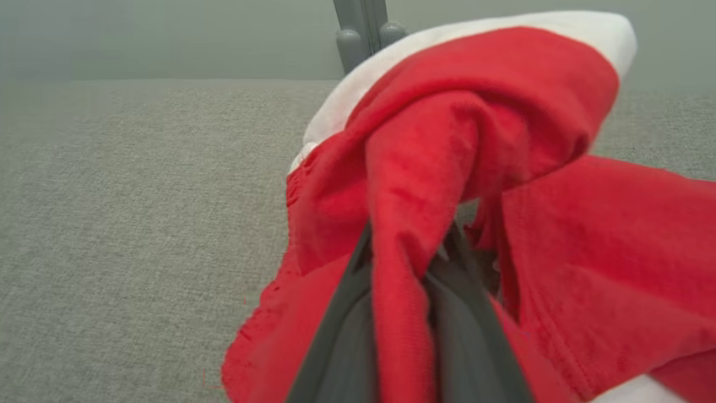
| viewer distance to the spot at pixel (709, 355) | 13.5 cm. |
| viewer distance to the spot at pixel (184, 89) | 35.2 cm. |
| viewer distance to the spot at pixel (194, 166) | 28.9 cm. |
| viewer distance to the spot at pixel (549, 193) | 19.5 cm. |
